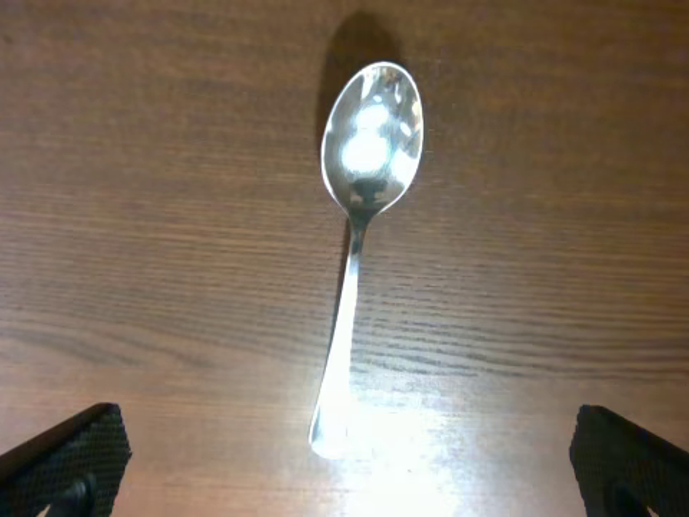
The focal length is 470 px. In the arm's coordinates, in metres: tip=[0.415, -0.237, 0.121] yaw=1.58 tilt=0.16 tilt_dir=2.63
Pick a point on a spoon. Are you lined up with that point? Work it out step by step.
Spoon: at (372, 134)
Going straight down, the gripper lands at: (324, 254)
Offset right in the picture ~ 0.019 m
Offset up in the picture ~ 0.055 m
Picture right, in the arm's axes = (cos(yaw), sin(yaw)) = (cos(1.58), sin(1.58)) = (-0.009, 1.000)
Picture up, in the arm's axes = (-sin(yaw), cos(yaw)) = (-1.000, -0.009)
Move = offset right * picture right + offset up * picture up = 0.019 * (-0.009, 1.000) + 0.055 * (-1.000, -0.009) = (-0.055, 0.019) m
Target = tip + move = (0.415, -0.237) + (-0.055, 0.019) = (0.360, -0.218) m
Length of the move = sqrt((-0.055)**2 + 0.019**2) = 0.058 m
Lined up (within 0.02 m)? 0.058 >= 0.02, so no
